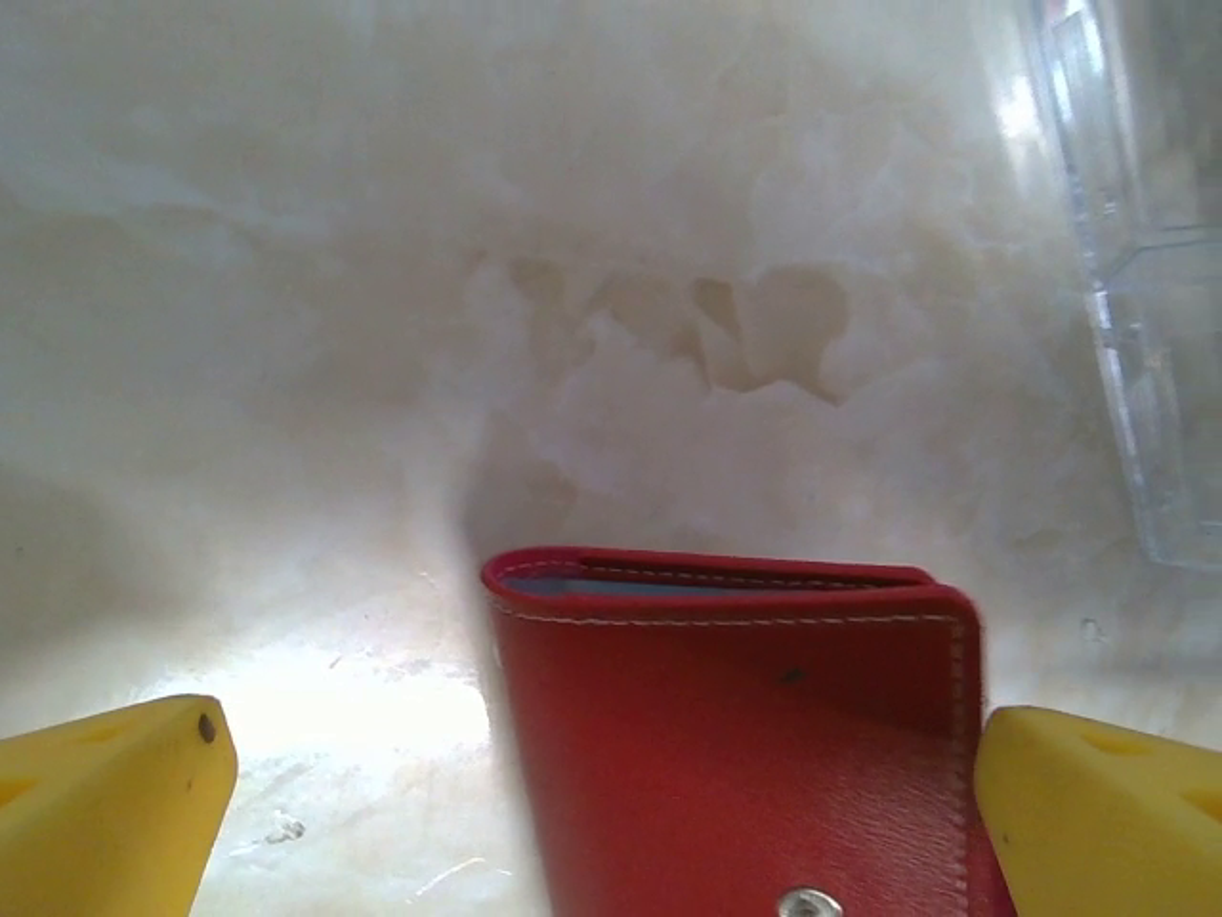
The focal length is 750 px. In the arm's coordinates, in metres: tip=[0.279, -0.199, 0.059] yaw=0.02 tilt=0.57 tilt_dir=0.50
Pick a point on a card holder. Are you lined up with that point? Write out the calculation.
Card holder: pixel (745, 746)
Where the gripper would land: (558, 694)
Error right in the image ≈ 0.019 m
Error up in the image ≈ -0.004 m
Image right, in the arm's axes = (cos(yaw), sin(yaw)) = (cos(0.02), sin(0.02)) = (1.000, 0.020)
Image up, in the arm's axes = (-sin(yaw), cos(yaw)) = (-0.020, 1.000)
Move = error right · image right + error up · image up = 0.019 · (1.000, 0.020) + (-0.004) · (-0.020, 1.000) = (0.019, -0.004) m
New position = tip + move = (0.279, -0.199) + (0.019, -0.004) = (0.298, -0.203) m
Distance to move = √(0.019² + (-0.004)²) = 0.019 m
Lined up (within 0.02 m)? 0.019 < 0.02, so yes
